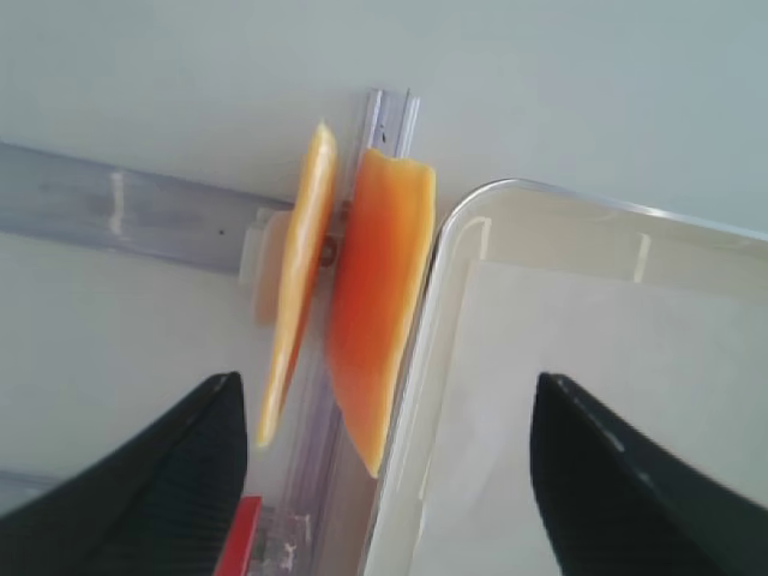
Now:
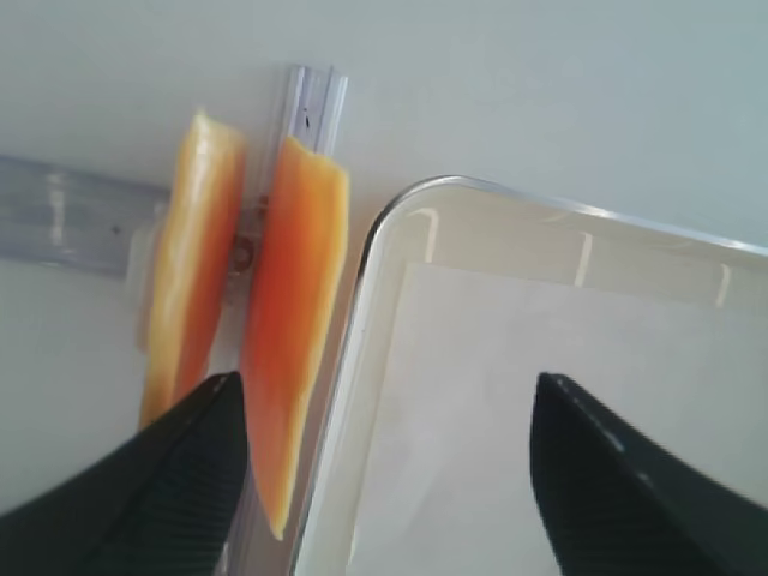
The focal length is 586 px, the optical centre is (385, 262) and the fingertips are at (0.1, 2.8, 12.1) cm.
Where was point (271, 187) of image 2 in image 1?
[353, 193]
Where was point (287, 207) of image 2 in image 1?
[370, 206]
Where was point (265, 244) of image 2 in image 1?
[348, 241]
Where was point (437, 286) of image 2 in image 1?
[497, 281]
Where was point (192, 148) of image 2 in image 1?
[316, 148]
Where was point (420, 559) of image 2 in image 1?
[483, 540]
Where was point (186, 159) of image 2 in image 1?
[311, 157]
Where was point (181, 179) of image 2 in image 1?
[307, 174]
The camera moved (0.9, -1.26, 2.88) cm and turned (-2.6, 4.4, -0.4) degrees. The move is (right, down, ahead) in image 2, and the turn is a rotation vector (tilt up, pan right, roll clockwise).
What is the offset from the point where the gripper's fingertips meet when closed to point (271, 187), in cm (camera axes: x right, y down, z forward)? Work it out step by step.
Match in image 1: (353, 193)
Lens distortion: small
With the camera's turn undone = (353, 193) rotated by (2.6, -4.4, 0.4) degrees = (308, 165)
Shift in x = 308 − 271 = 37 px
Pixels from centre = 308 − 385 = -77 px
Depth = (focal length × move right − pixels from centre × move ahead) / shift = (586 × 0.9 − (-77) × 2.88) / 37 = (527.4 − (-221.76)) / 37 = 749.16 / 37 = 20.2 cm
Right of the camera = (x − centre x) × depth / focal length = (271 − 385) × 20.2 / 586 = -3.9 cm
Down from the camera = (y − centre y) × depth / focal length = (187 − 262) × 20.2 / 586 = -2.6 cm
Offset = (right, down, depth) − fingertips = (-3.9, -2.6, 20.2) − (0.1, 2.8, 12.1) = (-4.0, -5.4, 8.1) cm
Would the fingertips close on that exact spot? no
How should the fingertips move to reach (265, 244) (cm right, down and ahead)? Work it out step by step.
Match in image 1: (348, 241)
Lens distortion: small
With the camera's turn undone = (348, 241) rotated by (2.6, -4.4, 0.4) degrees = (303, 214)
Shift in x = 303 − 265 = 38 px
Pixels from centre = 303 − 385 = -82 px
Depth = (focal length × move right − pixels from centre × move ahead) / shift = (586 × 0.9 − (-82) × 2.88) / 38 = (527.4 − (-236.16)) / 38 = 763.56 / 38 = 20.1 cm
Right of the camera = (x − centre x) × depth / focal length = (265 − 385) × 20.1 / 586 = -4.1 cm
Down from the camera = (y − centre y) × depth / focal length = (244 − 262) × 20.1 / 586 = -0.6 cm
Offset = (right, down, depth) − fingertips = (-4.1, -0.6, 20.1) − (0.1, 2.8, 12.1) = (-4.2, -3.4, 8.0) cm
Would the fingertips close on that exact spot? no
